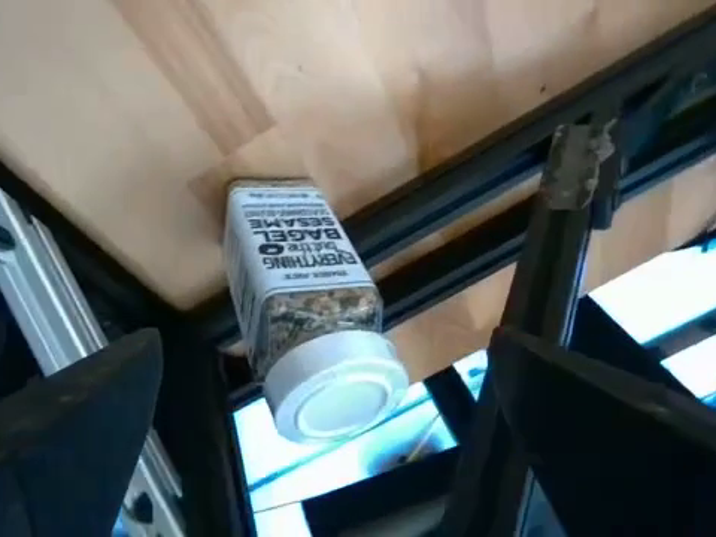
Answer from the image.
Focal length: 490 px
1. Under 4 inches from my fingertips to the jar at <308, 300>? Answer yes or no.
yes
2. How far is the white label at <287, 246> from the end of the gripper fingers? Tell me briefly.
The white label at <287, 246> is 3.0 inches away.
